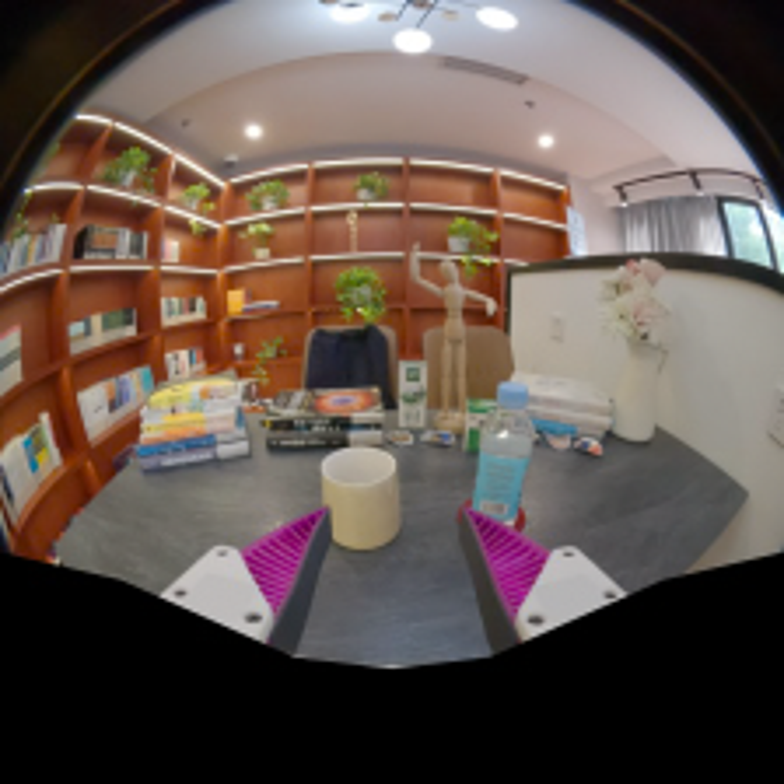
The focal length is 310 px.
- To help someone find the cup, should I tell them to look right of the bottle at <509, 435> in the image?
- no
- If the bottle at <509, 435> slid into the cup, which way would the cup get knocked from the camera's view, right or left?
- left
